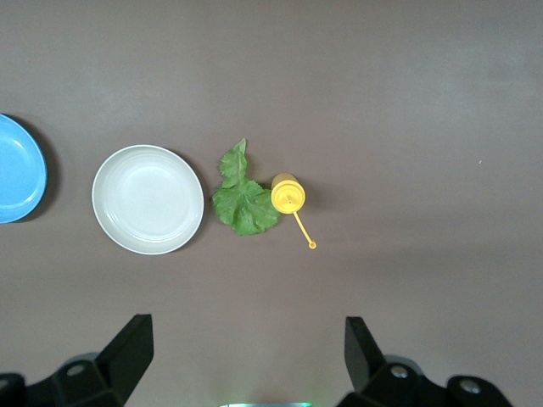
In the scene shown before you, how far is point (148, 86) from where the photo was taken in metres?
0.57

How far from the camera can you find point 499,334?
0.65m

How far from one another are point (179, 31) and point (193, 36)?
2.4 centimetres

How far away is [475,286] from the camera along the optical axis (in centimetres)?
63.0

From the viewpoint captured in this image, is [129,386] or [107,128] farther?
[107,128]

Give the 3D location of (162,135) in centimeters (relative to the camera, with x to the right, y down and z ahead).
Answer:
(-19.7, -12.4, 58.2)

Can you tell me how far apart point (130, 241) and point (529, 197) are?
29.09 inches

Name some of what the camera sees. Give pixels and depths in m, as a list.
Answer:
- green lettuce leaf (244, 198): 0.587 m

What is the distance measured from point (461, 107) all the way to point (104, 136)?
0.63m

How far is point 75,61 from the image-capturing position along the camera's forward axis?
1.832ft

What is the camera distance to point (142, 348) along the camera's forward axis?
0.453ft

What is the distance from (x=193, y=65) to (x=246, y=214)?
27.3 centimetres

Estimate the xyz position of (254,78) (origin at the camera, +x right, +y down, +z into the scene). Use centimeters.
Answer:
(-3.3, -21.7, 56.2)

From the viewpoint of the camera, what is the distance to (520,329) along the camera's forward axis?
64.6cm

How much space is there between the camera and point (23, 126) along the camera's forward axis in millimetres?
579

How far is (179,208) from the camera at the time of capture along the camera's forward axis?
60.0cm

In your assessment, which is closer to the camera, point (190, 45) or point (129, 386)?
point (129, 386)

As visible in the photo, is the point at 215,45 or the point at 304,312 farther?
the point at 304,312
